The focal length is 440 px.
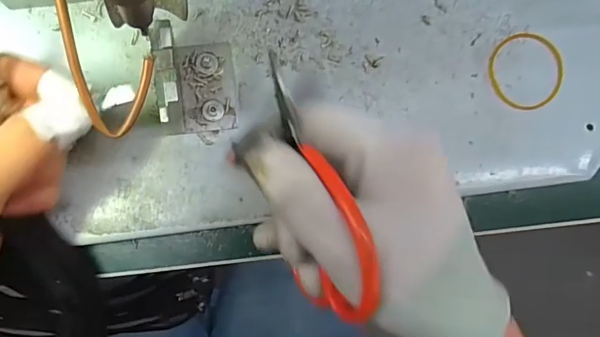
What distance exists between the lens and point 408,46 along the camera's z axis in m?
0.28

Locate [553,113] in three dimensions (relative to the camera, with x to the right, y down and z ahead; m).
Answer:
(0.150, -0.032, 0.290)

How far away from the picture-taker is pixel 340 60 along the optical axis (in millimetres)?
273

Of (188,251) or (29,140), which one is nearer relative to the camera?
(29,140)

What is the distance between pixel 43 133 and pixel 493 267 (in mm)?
1673

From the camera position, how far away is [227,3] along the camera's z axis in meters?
0.26

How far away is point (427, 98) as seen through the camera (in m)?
0.28

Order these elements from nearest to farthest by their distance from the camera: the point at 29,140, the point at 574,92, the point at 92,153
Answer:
the point at 29,140 → the point at 92,153 → the point at 574,92

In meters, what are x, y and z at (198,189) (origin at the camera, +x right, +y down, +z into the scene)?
(-0.058, 0.012, 0.248)

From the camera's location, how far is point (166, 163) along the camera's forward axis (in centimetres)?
24.6

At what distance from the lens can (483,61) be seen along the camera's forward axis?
0.29 m

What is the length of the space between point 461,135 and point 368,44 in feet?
0.26

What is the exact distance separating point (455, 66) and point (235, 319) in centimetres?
34.0

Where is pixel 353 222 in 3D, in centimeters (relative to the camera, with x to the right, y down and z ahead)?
(1.9, 2.1, 16.7)

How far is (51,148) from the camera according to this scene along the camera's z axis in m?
0.17

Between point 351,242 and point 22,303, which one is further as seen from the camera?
point 22,303

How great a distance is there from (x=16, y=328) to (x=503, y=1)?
0.36 metres

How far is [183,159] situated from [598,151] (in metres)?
0.25

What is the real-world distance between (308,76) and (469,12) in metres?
0.11

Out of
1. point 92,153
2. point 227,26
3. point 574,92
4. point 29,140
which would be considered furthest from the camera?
point 574,92

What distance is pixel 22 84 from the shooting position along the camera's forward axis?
189 mm

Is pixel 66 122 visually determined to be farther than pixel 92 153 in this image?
No

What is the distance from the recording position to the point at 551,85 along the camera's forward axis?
0.29m
